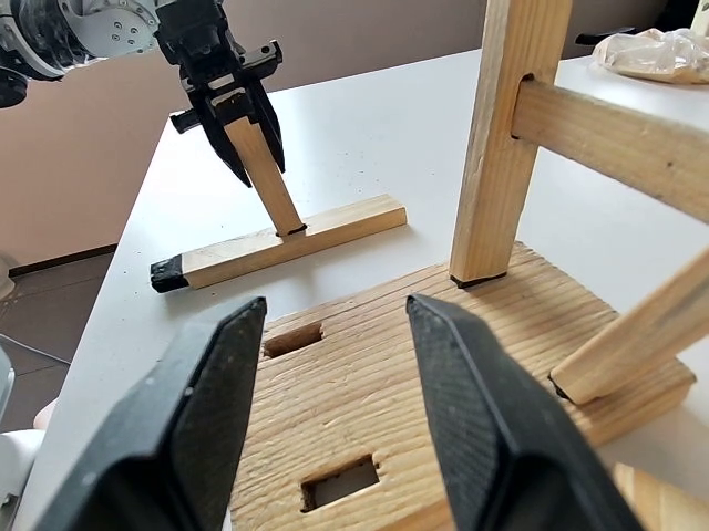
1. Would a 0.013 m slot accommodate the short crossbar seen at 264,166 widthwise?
No.
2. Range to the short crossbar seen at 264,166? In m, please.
~0.281 m.
